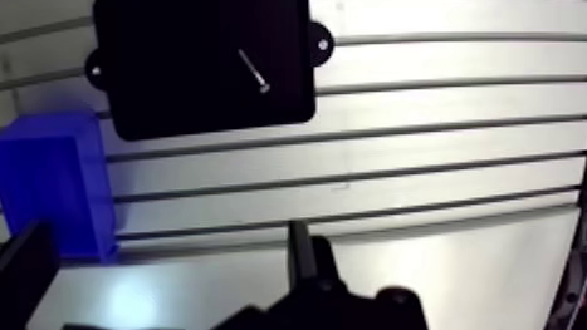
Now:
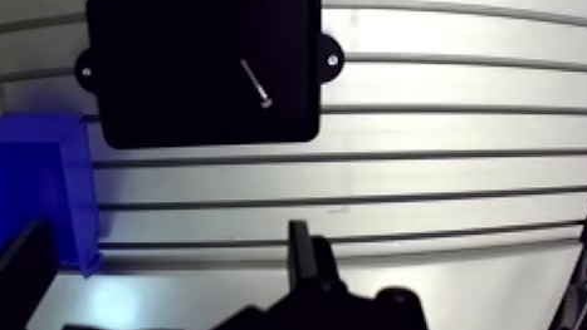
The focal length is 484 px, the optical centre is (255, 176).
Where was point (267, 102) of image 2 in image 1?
[265, 87]
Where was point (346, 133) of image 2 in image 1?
[341, 113]
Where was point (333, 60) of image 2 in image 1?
[323, 45]
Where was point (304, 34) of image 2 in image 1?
[295, 22]
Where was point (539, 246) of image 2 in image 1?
[538, 213]
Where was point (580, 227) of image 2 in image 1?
[576, 192]
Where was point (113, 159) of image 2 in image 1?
[126, 152]
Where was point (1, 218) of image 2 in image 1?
[21, 218]
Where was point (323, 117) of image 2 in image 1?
[318, 99]
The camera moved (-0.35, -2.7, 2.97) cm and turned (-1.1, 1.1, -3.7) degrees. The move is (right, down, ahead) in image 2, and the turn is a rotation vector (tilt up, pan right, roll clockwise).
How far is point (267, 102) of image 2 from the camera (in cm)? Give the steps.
In image 1: (265, 87)
Lens distortion: small
With the camera's turn undone = (265, 87) rotated by (1.1, -1.1, 3.7) degrees = (262, 78)
Shift in y = 78 - 102 = -24 px
Pixels from centre = 78 - 176 = -98 px
Depth = (focal length * move down - pixels from centre * move ahead) / shift = (484 * (-2.7) - (-98) * 2.97) / (-24) = (-1306.8 - (-291.06)) / (-24) = -1015.74 / (-24) = 42.3 cm
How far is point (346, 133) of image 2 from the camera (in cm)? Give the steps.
In image 1: (341, 113)
Lens distortion: small
With the camera's turn undone = (341, 113) rotated by (1.1, -1.1, 3.7) degrees = (336, 109)
Shift in y = 109 - 133 = -24 px
Pixels from centre = 109 - 176 = -67 px
Depth = (focal length * move down - pixels from centre * move ahead) / shift = (484 * (-2.7) - (-67) * 2.97) / (-24) = (-1306.8 - (-198.99)) / (-24) = -1107.81 / (-24) = 46.2 cm
